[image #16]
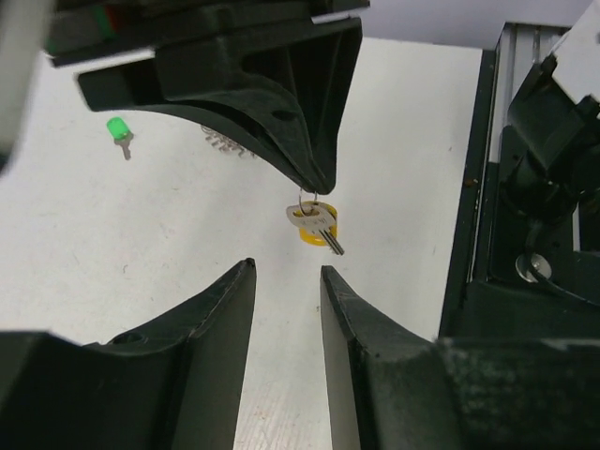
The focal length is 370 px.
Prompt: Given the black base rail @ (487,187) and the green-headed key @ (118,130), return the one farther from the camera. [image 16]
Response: the green-headed key

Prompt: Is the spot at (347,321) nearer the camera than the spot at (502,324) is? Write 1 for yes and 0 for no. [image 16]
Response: 1

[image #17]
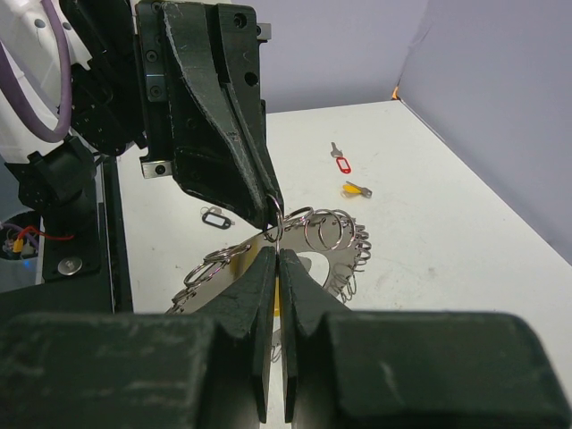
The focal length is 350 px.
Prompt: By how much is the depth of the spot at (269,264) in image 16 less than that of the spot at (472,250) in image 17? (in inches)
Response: 8.9 inches

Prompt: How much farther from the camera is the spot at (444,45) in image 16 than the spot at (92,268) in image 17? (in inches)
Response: 3.6 inches

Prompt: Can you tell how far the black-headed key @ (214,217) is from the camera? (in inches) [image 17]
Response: roughly 22.6 inches

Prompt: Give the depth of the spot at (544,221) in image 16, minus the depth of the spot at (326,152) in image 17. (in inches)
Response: -15.1 inches

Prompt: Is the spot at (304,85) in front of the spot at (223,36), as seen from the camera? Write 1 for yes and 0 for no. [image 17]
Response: 0

